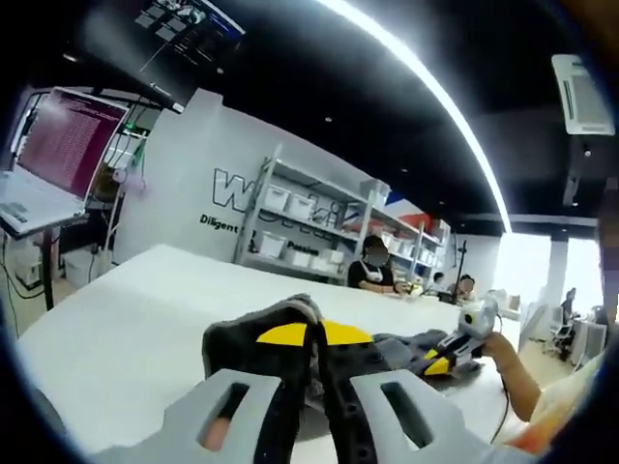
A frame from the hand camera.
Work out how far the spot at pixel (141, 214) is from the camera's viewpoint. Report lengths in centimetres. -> Somewhere near 187.7 cm.
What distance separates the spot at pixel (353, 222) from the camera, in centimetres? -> 353.3 cm from the camera.
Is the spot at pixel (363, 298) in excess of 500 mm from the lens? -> Yes.
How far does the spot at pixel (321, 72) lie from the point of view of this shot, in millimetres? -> Its depth is about 1791 mm.
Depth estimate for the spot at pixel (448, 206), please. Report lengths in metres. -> About 4.085 m.
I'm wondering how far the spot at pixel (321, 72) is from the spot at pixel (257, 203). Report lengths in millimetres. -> Somewhere around 1673 mm.
